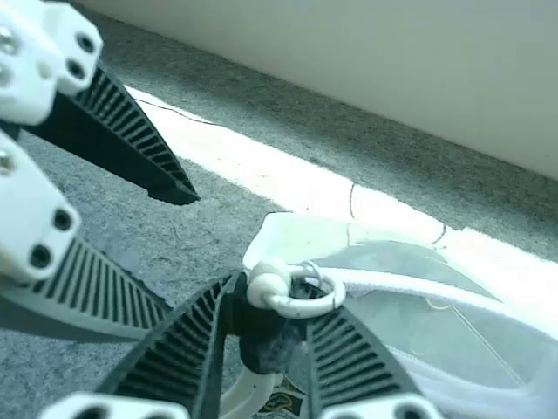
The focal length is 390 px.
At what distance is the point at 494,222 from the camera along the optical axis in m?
0.393

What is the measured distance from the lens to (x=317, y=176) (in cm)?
40.4

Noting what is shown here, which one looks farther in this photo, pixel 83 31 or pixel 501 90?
pixel 501 90

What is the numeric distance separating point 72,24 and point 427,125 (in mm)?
450

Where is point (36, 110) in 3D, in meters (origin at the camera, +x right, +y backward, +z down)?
(-0.060, -0.094, -0.024)

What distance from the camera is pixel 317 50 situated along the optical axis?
19.38 inches

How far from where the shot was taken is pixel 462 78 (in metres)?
0.437

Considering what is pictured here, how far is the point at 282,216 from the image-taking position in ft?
1.083

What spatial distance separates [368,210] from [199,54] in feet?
1.132

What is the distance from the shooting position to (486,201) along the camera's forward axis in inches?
16.30

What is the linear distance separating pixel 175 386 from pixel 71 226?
0.142 feet

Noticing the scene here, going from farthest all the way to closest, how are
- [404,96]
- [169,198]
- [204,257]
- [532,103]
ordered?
[404,96] > [532,103] > [204,257] > [169,198]

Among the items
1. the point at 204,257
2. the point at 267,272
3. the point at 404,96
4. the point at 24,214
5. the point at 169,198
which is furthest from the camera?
the point at 404,96

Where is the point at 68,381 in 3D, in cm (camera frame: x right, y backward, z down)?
(-13.3, -23.8, 10.3)

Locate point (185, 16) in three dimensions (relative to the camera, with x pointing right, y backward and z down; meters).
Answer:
(-0.144, -0.550, -0.270)

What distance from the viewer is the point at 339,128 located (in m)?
0.473

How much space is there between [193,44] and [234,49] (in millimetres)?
70

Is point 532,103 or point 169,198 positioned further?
point 532,103

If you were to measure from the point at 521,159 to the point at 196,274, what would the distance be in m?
0.396

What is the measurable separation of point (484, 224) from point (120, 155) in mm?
357

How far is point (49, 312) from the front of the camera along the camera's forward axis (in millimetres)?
88

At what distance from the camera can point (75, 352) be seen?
250 millimetres

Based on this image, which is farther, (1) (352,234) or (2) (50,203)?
(1) (352,234)
